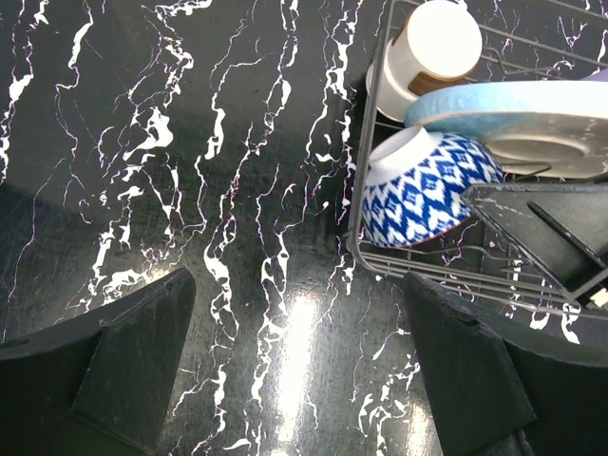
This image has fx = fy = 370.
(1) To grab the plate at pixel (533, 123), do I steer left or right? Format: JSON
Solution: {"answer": "right"}
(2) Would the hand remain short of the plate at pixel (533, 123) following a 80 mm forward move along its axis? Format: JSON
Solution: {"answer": true}
